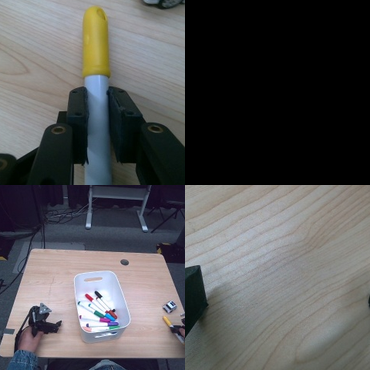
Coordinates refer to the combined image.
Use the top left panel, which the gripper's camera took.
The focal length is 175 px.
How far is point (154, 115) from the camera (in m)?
0.112
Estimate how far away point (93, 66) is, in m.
0.088
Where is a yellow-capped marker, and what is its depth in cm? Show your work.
Pixel: (96, 53)
Edge pixels: (82, 41), (107, 41)
Apparent size = 107 - 82 = 25 px
Physical size: about 1.3 cm
Distance from the camera = focal length * physical size / apparent size = 175 * 1.3 / 25 = 9.1 cm
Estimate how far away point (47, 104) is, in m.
0.117
